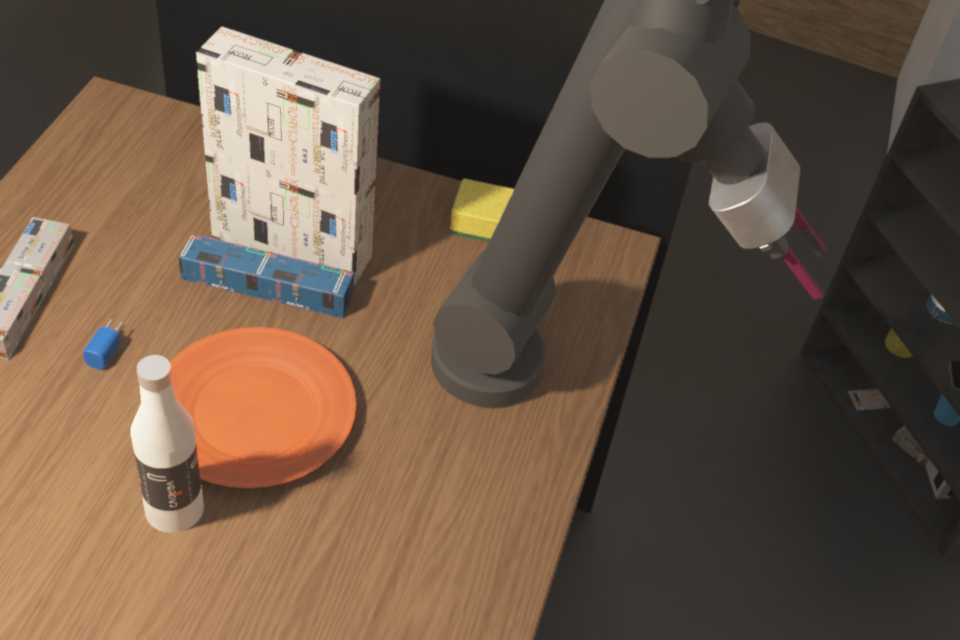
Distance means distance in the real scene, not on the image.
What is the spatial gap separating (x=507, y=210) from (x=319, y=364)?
0.32 m

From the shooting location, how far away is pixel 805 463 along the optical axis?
2.65 meters

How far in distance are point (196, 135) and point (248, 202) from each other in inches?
9.90

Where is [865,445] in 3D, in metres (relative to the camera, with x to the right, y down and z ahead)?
(0.826, 0.269, 2.692)

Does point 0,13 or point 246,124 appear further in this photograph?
point 0,13

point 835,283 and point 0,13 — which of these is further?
point 0,13

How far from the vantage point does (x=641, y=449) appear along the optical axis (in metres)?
2.63

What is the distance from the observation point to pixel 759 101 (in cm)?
348.0

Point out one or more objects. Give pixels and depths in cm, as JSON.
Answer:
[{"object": "bottle", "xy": [165, 451], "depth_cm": 120.0}]

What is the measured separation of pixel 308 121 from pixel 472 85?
51.1cm

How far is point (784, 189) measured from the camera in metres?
1.09

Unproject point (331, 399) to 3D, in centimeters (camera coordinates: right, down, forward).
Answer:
(-16.8, 9.0, 142.4)

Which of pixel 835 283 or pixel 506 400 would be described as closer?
pixel 506 400

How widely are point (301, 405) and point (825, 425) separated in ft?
5.29

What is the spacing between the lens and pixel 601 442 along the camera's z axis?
7.688ft

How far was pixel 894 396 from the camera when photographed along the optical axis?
2.58m

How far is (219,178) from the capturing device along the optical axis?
151.3 centimetres

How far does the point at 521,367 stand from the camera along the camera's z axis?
1452mm
